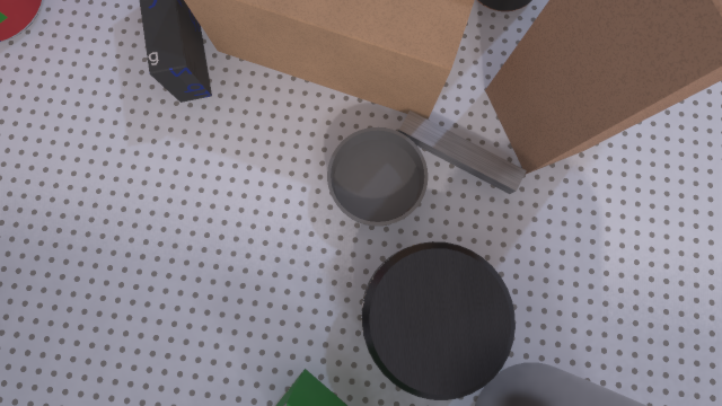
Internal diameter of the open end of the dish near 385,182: 58mm
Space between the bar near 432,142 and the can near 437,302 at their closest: 51mm
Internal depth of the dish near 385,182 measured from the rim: 15mm
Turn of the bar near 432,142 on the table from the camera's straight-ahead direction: 63°
